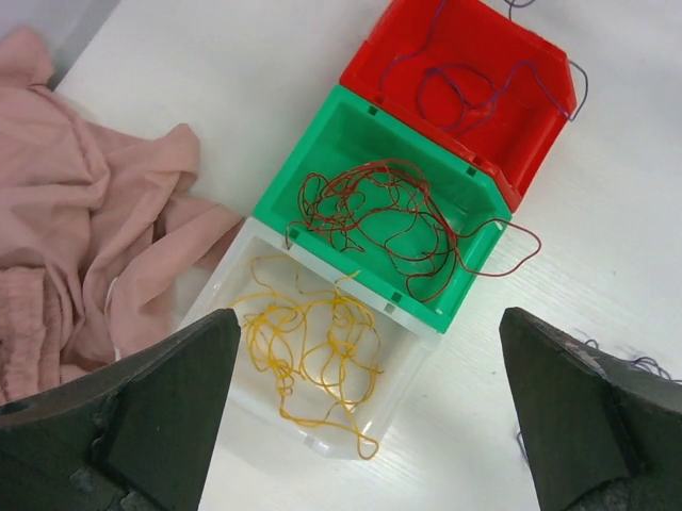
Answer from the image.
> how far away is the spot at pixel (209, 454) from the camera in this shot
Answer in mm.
Roughly 124 mm.
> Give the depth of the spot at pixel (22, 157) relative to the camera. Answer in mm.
Roughly 388 mm.
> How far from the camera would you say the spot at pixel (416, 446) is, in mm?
Roughly 407 mm.
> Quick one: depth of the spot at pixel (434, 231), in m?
Roughly 0.413 m.
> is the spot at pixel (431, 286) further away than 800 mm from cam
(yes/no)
No.
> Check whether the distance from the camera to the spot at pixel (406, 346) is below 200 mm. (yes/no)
No.
